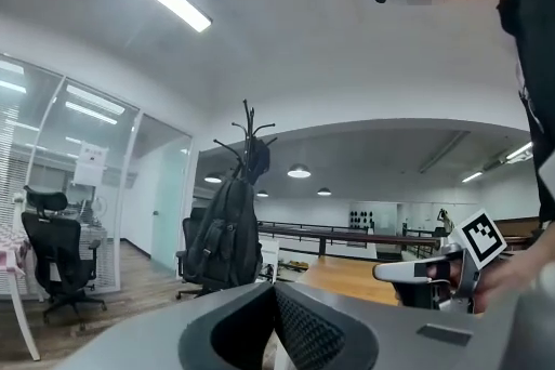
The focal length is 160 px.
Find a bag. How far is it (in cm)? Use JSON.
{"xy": [224, 254], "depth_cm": 64.2}
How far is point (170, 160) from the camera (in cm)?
255.3
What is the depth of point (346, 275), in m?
0.911
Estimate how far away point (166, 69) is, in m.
1.756
